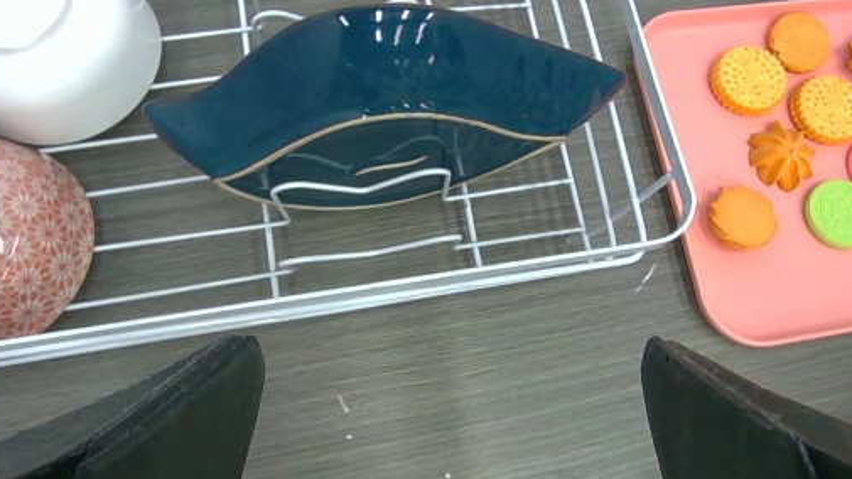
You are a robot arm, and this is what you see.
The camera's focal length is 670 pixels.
Looking at the frame, which way is the white bowl seen at column 43, row 36 from the red patterned bowl seen at column 9, row 218, up or down?
Answer:
up
In terms of the image's left and right, which way does the white bowl seen at column 43, row 36 go to reach the dark blue wavy dish seen at column 360, row 98?
Answer:
right
Which way must the red patterned bowl seen at column 9, row 218 move to reach the dark blue wavy dish seen at column 360, row 98, left or right?
Answer:
right
Direction in the image for moving the dark blue wavy dish seen at column 360, row 98 to the red patterned bowl seen at column 9, row 218? Answer up or down.
Answer:
down
